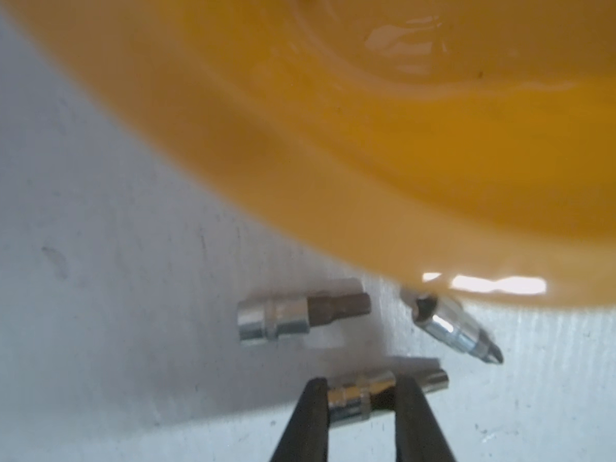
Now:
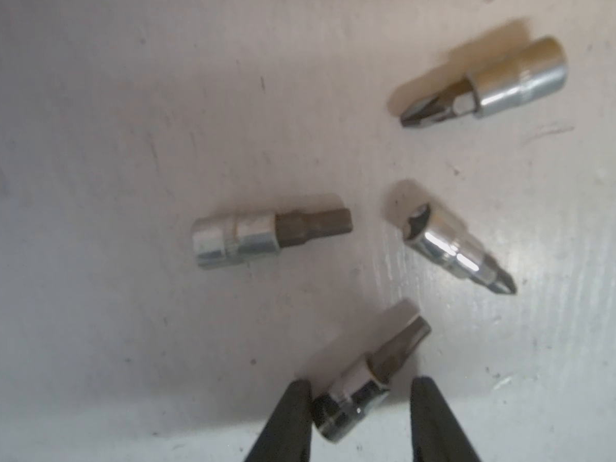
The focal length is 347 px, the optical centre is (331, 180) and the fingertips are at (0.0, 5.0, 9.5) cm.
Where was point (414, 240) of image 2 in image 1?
[423, 322]
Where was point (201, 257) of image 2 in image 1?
[243, 334]
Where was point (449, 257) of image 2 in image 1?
[451, 336]
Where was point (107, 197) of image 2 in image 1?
[158, 279]
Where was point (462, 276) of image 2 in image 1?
[461, 351]
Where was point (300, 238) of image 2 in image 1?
[327, 319]
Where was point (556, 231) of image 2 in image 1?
[534, 310]
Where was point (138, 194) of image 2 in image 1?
[186, 276]
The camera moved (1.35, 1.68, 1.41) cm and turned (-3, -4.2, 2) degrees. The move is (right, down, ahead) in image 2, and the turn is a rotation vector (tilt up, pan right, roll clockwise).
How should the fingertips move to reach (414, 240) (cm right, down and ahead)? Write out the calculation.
Same point in image 1: (423, 322)
Lens distortion: small, but non-square pixels can throw off triangulation
Depth: about 7.9 cm
Right of the camera = (x - centre x) * depth / focal length = (414 - 331) * 7.9 / 347 = 1.9 cm
Down from the camera = (y - centre y) * depth / focal length = (240 - 180) * 7.9 / 347 = 1.4 cm
From the fingertips = (right, down, depth) - fingertips = (1.9, 1.4, 7.9) - (0.0, 5.0, 9.5) = (1.9, -3.6, -1.6) cm
Between the fingers? no
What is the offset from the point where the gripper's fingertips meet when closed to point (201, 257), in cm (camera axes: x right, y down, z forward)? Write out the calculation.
Same point in image 1: (243, 334)
Lens distortion: small
Without the rotation = (243, 334) rotated by (3, 4.2, -2) degrees = (276, 313)
Disparity in x = 276 - 201 = 75 px
Pixels from centre = 276 - 331 = -55 px
Depth = (focal length * move right - pixels from centre * move ahead) / disparity = (347 * 1.35 - (-55) * 1.41) / 75 = (468.45 - (-77.55)) / 75 = 546 / 75 = 7.3 cm
Right of the camera = (x - centre x) * depth / focal length = (201 - 331) * 7.3 / 347 = -2.7 cm
Down from the camera = (y - centre y) * depth / focal length = (257 - 180) * 7.3 / 347 = 1.6 cm
From the fingertips = (right, down, depth) - fingertips = (-2.7, 1.6, 7.3) - (0.0, 5.0, 9.5) = (-2.7, -3.4, -2.2) cm
Between the fingers? no
